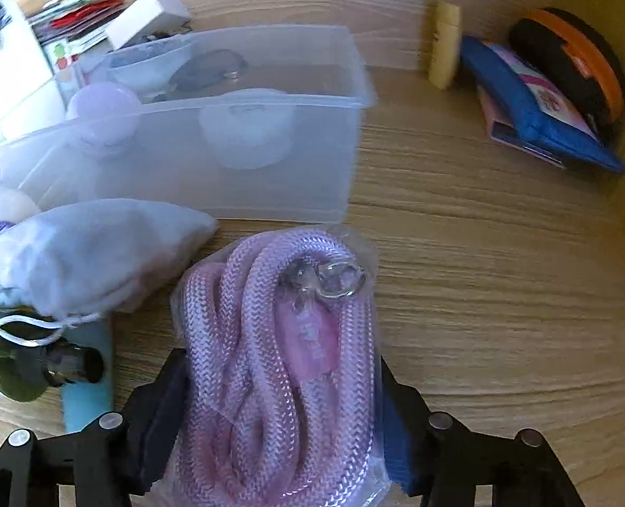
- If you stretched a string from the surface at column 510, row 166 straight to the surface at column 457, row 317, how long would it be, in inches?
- 6.2 in.
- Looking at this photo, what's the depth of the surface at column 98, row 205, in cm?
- 12.2 cm.
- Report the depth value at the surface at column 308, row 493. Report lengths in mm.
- 75 mm.
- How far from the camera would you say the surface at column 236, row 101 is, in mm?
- 117 mm.
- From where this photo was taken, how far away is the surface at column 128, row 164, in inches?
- 5.6 in.
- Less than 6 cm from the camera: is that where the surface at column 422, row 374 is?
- Nope.
